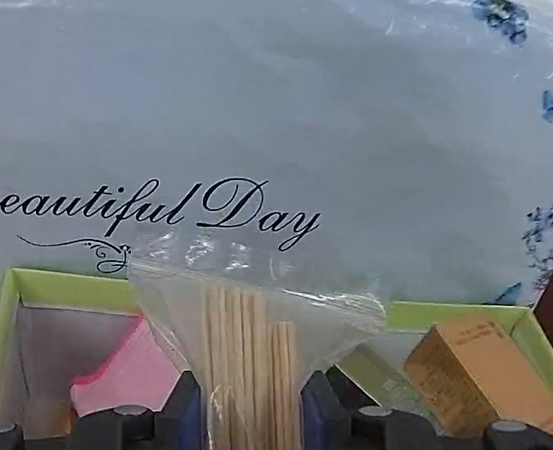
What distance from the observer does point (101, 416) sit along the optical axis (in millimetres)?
98

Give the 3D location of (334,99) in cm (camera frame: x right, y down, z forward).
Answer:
(2.4, -5.2, 25.0)

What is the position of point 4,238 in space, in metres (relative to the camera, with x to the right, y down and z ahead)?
(-0.122, 0.006, 0.255)

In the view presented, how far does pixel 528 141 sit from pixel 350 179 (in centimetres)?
9.3

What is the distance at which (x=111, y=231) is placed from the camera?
26.5cm

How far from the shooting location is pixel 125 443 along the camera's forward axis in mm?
97

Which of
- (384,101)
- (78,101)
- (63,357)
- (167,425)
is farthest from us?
(63,357)

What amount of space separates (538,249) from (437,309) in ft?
0.228

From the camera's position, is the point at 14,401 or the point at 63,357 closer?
the point at 14,401

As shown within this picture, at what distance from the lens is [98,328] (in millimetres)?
282

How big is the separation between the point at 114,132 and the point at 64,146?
22 millimetres

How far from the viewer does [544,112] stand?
0.891 ft

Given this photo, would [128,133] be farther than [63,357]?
No

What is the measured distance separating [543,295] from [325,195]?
168mm

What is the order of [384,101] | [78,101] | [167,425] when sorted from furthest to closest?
[384,101], [78,101], [167,425]

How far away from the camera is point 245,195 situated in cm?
26.7

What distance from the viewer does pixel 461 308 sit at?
31.7cm

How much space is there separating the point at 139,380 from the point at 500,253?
0.647 feet

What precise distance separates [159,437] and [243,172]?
0.553ft

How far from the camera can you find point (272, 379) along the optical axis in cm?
15.3

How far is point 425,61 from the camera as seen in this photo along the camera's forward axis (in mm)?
248

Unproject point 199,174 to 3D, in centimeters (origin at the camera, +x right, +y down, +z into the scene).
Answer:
(-3.3, -2.1, 25.6)

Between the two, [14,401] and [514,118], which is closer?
[14,401]
